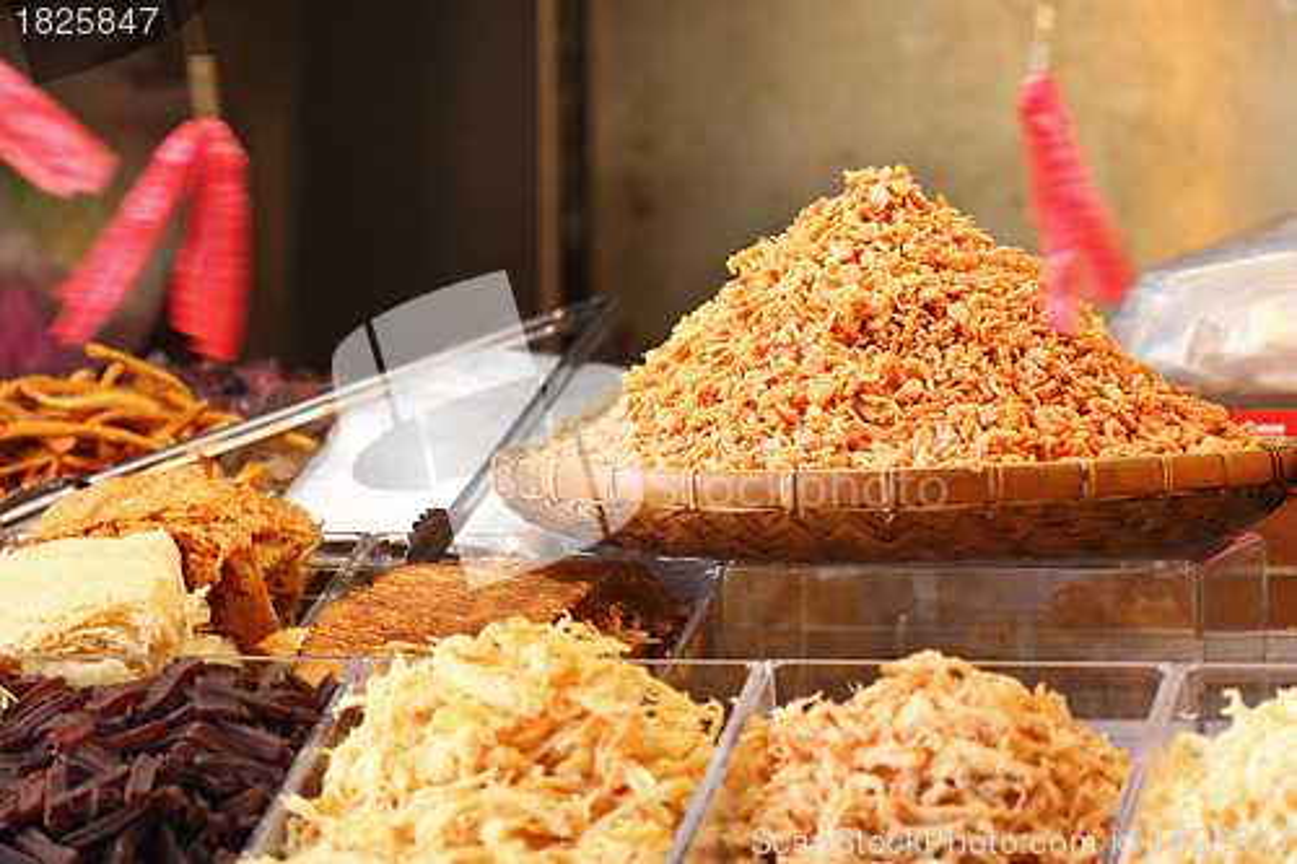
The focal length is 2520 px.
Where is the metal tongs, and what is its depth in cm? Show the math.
Position in the image: (517, 432)
Edges: (413, 561), (613, 304)
Apparent span = √((613 - 413)² + (561 - 304)²) = 326 px
True span ≈ 20.0 cm
Depth = focal length × true span / apparent span = 2520 × 20.0 / 326 = 154.6 cm
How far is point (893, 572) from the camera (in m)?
1.343
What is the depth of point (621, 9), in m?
1.620
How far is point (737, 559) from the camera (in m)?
1.358
